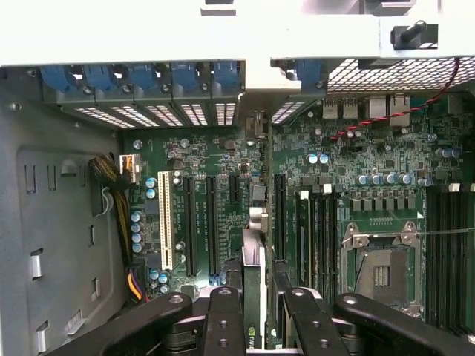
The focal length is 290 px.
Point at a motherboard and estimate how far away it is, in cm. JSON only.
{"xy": [369, 220], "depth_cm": 27.1}
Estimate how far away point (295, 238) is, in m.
0.27
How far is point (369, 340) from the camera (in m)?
0.09
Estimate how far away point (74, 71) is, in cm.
14.2
